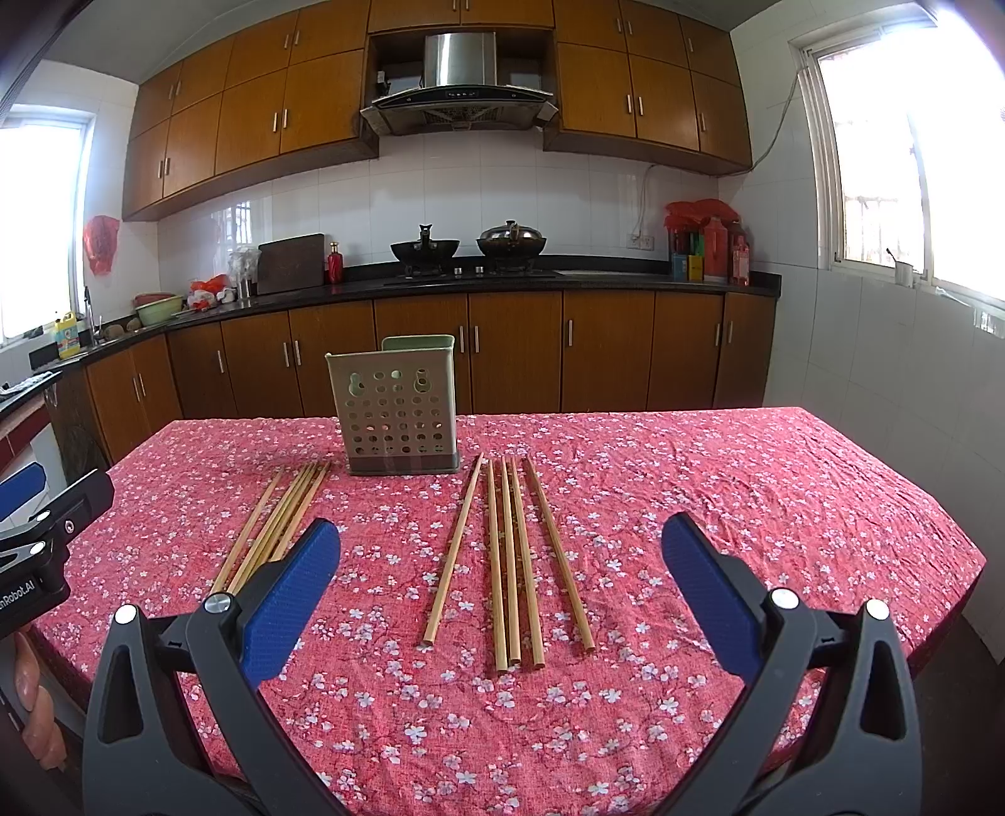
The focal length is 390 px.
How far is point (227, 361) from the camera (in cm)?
144.9
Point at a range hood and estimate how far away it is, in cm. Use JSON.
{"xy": [458, 95], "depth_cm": 124.7}
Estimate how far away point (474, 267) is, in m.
1.741
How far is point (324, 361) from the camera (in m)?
1.506
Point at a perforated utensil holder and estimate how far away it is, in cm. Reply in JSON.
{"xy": [396, 392], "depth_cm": 38.8}
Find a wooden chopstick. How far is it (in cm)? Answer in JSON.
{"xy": [549, 520], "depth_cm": 34.1}
